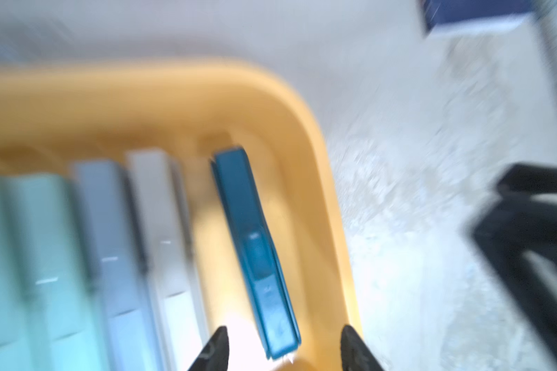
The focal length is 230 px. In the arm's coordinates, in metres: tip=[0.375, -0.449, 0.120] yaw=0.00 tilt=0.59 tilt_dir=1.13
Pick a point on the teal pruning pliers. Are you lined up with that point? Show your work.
Teal pruning pliers: at (252, 249)
Where the gripper would land: (263, 288)
Gap right in the picture ≈ -0.007 m
Gap up in the picture ≈ 0.026 m
Picture right, in the arm's axes = (cos(yaw), sin(yaw)) = (cos(0.00), sin(0.00)) = (1.000, 0.000)
Picture up, in the arm's axes = (-sin(yaw), cos(yaw)) = (0.000, 1.000)
Move = gap right × picture right + gap up × picture up = -0.007 × (1.000, 0.000) + 0.026 × (0.000, 1.000) = (-0.007, 0.026) m
New position = tip + move = (0.375, -0.449) + (-0.007, 0.026) = (0.368, -0.423) m
Length of the move = √((-0.007)² + 0.026²) = 0.027 m
Lined up (within 0.02 m)? 0.027 ≥ 0.02, so no
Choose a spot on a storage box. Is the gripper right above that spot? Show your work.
Storage box: at (306, 145)
Where the gripper would land: (263, 288)
Gap right in the picture ≈ 0.021 m
Gap up in the picture ≈ 0.086 m
Picture right, in the arm's axes = (cos(yaw), sin(yaw)) = (cos(0.00), sin(0.00)) = (1.000, 0.000)
Picture up, in the arm's axes = (-sin(yaw), cos(yaw)) = (0.000, 1.000)
Move = gap right × picture right + gap up × picture up = 0.021 × (1.000, 0.000) + 0.086 × (0.000, 1.000) = (0.021, 0.086) m
New position = tip + move = (0.375, -0.449) + (0.021, 0.086) = (0.396, -0.363) m
Length of the move = √(0.021² + 0.086²) = 0.089 m
Lined up (within 0.02 m)? 0.089 ≥ 0.02, so no
